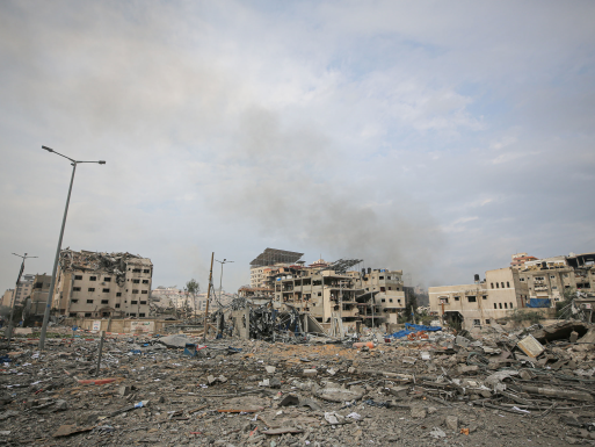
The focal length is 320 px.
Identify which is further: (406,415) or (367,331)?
(367,331)

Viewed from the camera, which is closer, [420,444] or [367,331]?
[420,444]

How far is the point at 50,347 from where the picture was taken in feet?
52.2

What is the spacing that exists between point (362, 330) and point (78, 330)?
34823mm

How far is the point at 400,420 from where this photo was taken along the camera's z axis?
270 inches

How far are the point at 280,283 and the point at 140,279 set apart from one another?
28478 mm

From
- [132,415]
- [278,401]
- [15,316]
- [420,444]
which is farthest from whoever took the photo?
[15,316]

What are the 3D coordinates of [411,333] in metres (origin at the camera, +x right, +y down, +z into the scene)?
(10.87, 10.64, 30.18)

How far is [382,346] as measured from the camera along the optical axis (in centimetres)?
2278

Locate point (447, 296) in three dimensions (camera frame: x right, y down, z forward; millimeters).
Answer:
(26784, 13288, 56586)

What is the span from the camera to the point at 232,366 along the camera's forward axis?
45.6ft

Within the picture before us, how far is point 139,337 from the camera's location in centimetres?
2530

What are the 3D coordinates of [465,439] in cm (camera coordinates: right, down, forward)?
(314, 405, 584)

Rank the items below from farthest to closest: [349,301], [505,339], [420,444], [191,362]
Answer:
[349,301], [505,339], [191,362], [420,444]

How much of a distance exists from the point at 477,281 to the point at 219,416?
67.5m

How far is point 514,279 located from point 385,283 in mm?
21705

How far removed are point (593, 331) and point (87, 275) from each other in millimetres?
68783

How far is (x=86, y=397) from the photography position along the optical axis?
7924mm

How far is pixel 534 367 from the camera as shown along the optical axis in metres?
11.8

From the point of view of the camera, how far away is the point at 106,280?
199 ft

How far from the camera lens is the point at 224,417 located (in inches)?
270

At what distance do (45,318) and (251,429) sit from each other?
44.4ft

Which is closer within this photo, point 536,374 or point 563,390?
point 563,390
